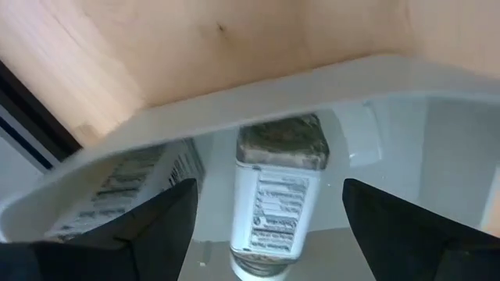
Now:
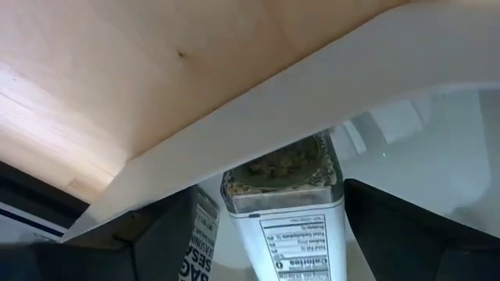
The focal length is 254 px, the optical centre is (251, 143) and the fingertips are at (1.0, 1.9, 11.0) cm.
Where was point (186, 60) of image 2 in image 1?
[223, 35]
